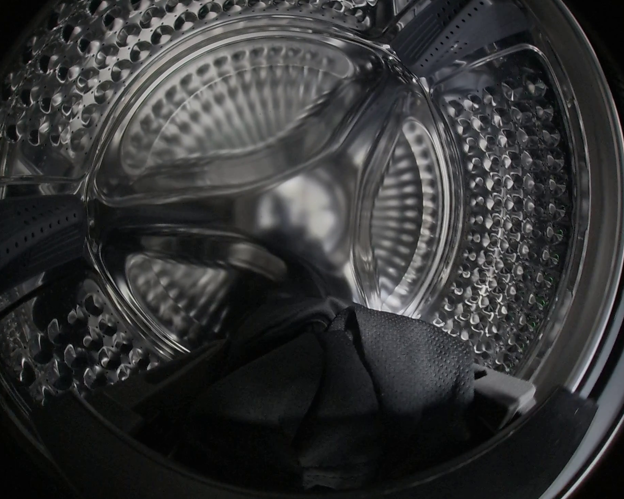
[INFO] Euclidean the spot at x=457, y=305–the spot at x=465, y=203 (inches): 5.9
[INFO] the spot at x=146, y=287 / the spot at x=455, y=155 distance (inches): 16.8
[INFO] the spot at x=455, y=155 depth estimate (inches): 7.8
